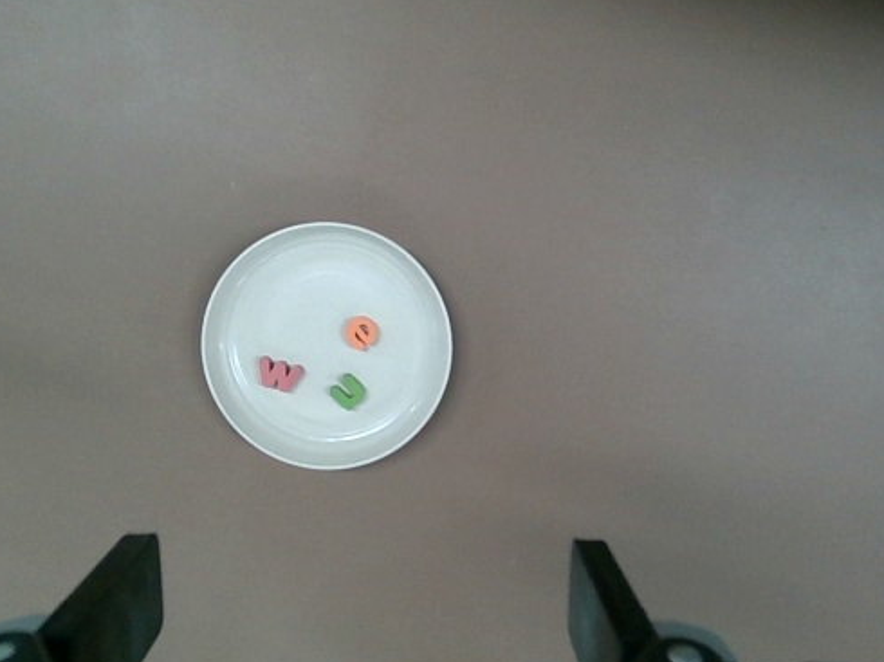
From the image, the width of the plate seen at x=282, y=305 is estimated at 19.9 cm.
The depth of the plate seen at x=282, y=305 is 57.0 cm.
